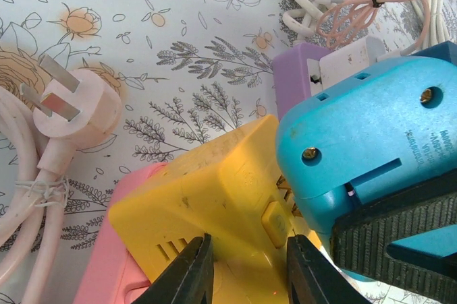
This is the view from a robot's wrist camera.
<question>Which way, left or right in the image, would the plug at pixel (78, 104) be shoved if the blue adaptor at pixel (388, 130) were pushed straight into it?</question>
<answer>Left</answer>
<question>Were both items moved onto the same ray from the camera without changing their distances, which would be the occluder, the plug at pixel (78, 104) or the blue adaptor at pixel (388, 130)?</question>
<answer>The blue adaptor</answer>
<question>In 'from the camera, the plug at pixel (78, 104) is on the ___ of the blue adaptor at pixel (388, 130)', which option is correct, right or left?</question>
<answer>Left</answer>
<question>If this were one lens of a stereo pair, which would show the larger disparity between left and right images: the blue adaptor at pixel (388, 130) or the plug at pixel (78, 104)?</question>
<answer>The blue adaptor</answer>
